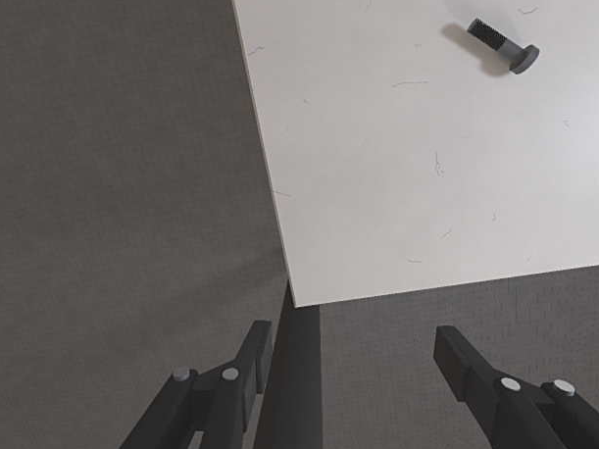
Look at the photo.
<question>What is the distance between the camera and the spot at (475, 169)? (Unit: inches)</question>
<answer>The depth is 7.8 inches.</answer>
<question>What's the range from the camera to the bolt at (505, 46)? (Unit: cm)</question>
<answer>About 17.0 centimetres.</answer>
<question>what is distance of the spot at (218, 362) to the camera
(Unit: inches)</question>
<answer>The depth is 51.9 inches.</answer>
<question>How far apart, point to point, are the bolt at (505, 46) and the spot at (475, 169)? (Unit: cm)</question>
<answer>That's roughly 7.1 centimetres.</answer>
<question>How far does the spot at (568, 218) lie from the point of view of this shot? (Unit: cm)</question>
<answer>Approximately 20.4 centimetres.</answer>
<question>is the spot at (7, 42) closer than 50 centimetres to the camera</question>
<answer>no</answer>
